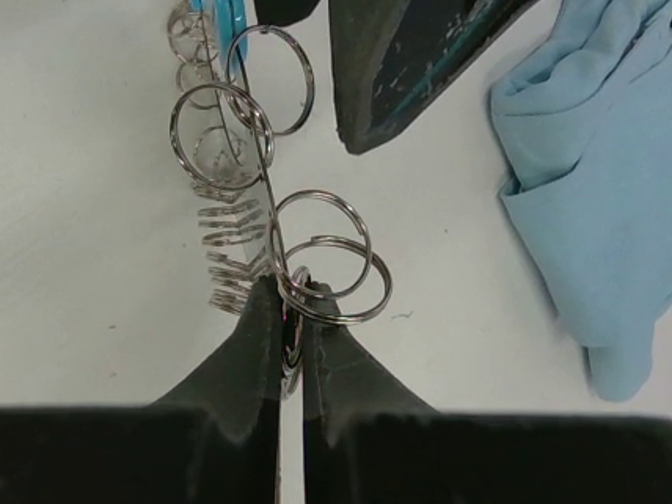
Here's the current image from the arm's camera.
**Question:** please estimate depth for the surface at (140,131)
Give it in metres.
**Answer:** about 0.247 meters

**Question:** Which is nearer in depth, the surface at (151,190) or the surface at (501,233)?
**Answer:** the surface at (151,190)

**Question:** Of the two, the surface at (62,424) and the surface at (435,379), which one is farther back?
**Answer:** the surface at (435,379)

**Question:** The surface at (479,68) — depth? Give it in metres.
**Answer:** about 0.370 meters

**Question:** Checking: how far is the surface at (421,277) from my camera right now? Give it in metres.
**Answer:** about 0.367 meters

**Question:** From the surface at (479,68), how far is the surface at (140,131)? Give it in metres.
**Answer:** about 0.217 meters

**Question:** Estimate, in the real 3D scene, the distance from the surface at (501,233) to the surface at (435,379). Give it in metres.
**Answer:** about 0.104 meters

